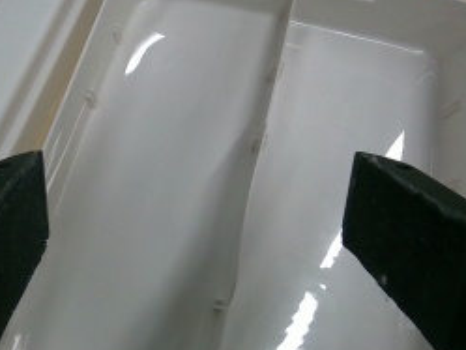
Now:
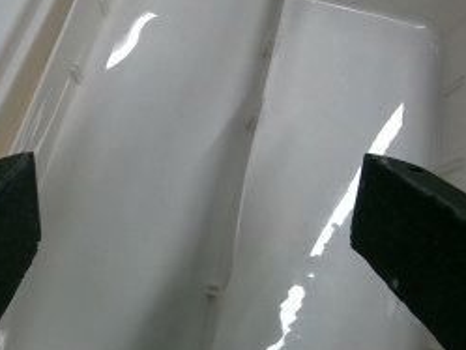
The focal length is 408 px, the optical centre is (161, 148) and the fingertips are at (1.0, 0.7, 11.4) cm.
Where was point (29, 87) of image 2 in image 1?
[47, 112]
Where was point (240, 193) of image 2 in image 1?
[245, 211]
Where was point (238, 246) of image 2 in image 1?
[243, 261]
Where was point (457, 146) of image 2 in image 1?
[453, 168]
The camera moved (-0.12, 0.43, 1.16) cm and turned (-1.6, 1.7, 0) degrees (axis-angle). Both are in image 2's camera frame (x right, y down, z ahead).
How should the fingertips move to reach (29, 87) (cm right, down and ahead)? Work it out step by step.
Match in image 1: (47, 112)
Lens distortion: small
Corrected for the turn = (47, 112) rotated by (1.6, -1.7, 0) degrees = (33, 100)
Shift in y = 100 - 87 = 13 px
Pixels from centre = 100 - 148 = -48 px
Depth = (focal length * move down - pixels from centre * move ahead) / shift = (408 * 0.43 - (-48) * 1.16) / 13 = (175.44 - (-55.68)) / 13 = 231.12 / 13 = 17.8 cm
Right of the camera = (x - centre x) * depth / focal length = (29 - 161) * 17.8 / 408 = -5.8 cm
Down from the camera = (y - centre y) * depth / focal length = (87 - 148) * 17.8 / 408 = -2.7 cm
Offset = (right, down, depth) - fingertips = (-5.8, -2.7, 17.8) - (1.0, 0.7, 11.4) = (-6.8, -3.4, 6.4) cm
If I closed now, would that point be between the fingertips? no
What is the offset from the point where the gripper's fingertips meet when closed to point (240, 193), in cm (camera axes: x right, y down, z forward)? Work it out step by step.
Match in image 1: (245, 211)
Lens distortion: small
Corrected for the turn = (245, 211) rotated by (1.6, -1.7, 0) degrees = (232, 199)
Shift in x = 232 - 240 = -8 px, too small to triangulate
Depth: about 17.0 cm
Right of the camera = (x - centre x) * depth / focal length = (240 - 161) * 17.0 / 408 = 3.3 cm
Down from the camera = (y - centre y) * depth / focal length = (193 - 148) * 17.0 / 408 = 1.9 cm
Offset = (right, down, depth) - fingertips = (3.3, 1.9, 17.0) - (1.0, 0.7, 11.4) = (2.3, 1.2, 5.6) cm
If I closed now, would that point be between the fingertips? no
